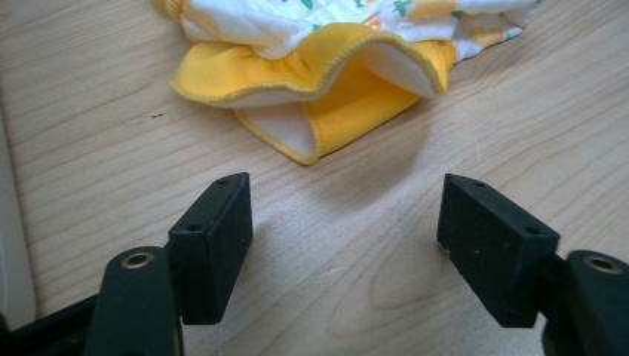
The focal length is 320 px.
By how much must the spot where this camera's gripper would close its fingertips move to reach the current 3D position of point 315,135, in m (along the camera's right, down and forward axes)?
(-0.009, -0.023, 0.001)

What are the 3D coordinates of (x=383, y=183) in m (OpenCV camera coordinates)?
(0.025, 0.002, 0.119)

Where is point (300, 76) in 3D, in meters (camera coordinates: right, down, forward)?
(-0.005, -0.035, 0.111)

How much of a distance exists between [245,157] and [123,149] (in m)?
0.049

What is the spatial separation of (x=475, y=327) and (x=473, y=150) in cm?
6.5

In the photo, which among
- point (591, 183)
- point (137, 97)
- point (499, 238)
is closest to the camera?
point (499, 238)

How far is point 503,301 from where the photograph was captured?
6.9 centimetres

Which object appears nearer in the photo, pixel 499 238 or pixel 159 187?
pixel 499 238

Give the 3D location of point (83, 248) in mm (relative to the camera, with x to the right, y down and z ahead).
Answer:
(-77, 24, 107)

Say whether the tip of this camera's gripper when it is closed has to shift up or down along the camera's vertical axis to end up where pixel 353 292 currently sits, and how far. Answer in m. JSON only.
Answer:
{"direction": "down", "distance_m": 0.028}

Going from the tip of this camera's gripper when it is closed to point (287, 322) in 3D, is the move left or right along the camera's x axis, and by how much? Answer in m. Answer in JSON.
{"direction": "left", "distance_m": 0.018}

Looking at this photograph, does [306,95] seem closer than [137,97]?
Yes

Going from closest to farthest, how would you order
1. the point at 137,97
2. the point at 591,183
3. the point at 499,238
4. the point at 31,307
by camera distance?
the point at 499,238
the point at 31,307
the point at 591,183
the point at 137,97

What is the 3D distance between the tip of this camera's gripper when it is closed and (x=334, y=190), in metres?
0.006

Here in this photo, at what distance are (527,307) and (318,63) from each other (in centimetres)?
8.3

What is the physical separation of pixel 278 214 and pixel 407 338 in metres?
0.056

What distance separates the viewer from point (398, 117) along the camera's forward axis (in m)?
0.135

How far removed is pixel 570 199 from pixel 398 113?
7.0 centimetres

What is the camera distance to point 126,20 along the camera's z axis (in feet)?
0.556

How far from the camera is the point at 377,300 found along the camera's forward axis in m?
0.099

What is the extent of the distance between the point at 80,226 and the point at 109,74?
7.6 centimetres

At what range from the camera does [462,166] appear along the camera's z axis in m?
0.123

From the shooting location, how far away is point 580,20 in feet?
0.556

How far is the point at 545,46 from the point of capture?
6.23 inches

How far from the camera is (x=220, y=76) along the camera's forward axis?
4.77 inches

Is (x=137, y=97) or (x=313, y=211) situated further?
(x=137, y=97)

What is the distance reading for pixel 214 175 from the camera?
0.121m
